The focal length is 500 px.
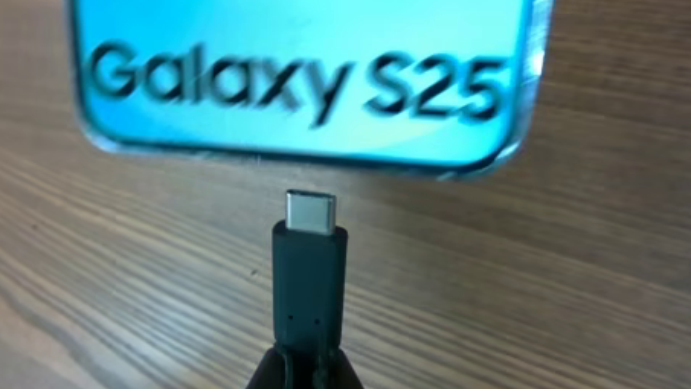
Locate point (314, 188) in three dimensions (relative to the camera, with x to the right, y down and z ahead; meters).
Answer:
(-0.018, -0.003, 0.280)

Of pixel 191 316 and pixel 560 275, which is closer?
pixel 560 275

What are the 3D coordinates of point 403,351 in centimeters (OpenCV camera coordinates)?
(3.0, 8.2, 26.1)

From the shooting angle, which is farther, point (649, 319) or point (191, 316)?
point (191, 316)

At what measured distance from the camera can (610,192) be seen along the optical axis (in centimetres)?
22.6

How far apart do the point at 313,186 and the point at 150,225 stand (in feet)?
0.401

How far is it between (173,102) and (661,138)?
216 mm

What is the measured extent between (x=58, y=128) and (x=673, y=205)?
1.252 feet

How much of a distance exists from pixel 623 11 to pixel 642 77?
3.0 centimetres

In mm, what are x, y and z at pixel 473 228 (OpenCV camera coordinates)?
(62, 16, 247)

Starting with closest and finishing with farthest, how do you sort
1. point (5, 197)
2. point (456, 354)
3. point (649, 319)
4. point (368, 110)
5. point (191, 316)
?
point (368, 110), point (649, 319), point (456, 354), point (191, 316), point (5, 197)

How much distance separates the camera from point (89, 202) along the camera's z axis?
34.2 centimetres

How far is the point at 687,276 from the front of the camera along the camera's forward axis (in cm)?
21.7

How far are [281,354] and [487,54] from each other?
0.192ft

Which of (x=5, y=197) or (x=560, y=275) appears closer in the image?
(x=560, y=275)

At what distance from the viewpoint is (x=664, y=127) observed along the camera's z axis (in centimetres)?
21.9

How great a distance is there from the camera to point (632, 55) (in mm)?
223

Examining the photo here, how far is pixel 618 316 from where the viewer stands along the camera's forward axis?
22.6cm

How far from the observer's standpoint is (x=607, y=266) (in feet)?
0.745

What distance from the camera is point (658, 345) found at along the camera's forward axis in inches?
8.69

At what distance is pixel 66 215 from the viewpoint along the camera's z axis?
1.152ft

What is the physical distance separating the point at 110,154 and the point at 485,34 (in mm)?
327

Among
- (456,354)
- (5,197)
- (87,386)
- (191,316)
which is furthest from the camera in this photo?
(5,197)
